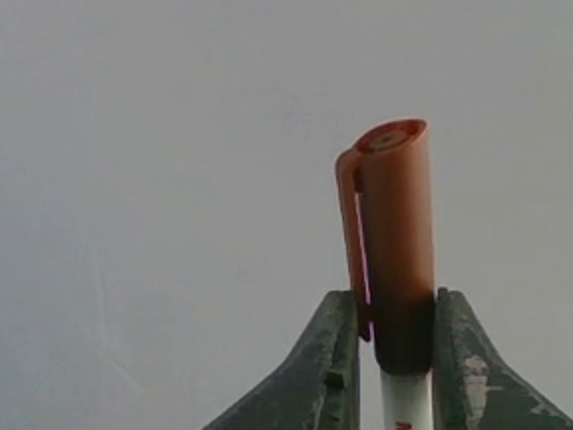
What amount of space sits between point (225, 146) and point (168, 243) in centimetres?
9.4

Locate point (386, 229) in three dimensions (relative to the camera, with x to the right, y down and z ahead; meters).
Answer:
(0.016, 0.002, 0.134)

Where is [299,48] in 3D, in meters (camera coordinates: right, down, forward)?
(0.013, -0.140, 0.730)

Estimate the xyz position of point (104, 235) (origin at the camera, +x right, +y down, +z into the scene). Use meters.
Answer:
(-0.147, 0.017, 0.740)

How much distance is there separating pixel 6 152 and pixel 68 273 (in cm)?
11.4

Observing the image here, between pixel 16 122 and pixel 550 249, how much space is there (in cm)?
45.8

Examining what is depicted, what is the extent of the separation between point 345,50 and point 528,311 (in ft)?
0.877

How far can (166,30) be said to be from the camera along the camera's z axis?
744 mm

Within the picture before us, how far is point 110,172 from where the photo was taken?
29.23 inches

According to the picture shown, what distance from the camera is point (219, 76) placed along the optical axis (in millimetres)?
736

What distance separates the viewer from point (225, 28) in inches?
29.05

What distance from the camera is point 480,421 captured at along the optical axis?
3.44 inches

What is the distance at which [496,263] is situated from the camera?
70.2 centimetres

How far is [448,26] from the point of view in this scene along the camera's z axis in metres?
0.716

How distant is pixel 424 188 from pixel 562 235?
602 millimetres

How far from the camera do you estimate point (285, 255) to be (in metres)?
0.723

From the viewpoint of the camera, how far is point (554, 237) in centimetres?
69.7

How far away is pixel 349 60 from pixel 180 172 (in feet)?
0.555
